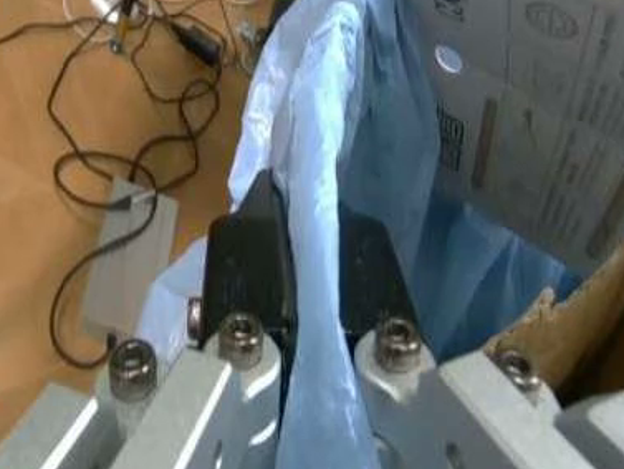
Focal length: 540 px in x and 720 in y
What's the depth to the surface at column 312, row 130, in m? Around 0.128 meters
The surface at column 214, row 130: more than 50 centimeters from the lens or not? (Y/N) Y
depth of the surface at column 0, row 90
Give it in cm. Around 100.2 centimeters
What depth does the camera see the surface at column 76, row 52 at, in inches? Around 45.1 inches
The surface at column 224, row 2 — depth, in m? Around 1.482 meters
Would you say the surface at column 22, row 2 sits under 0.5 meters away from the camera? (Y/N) N
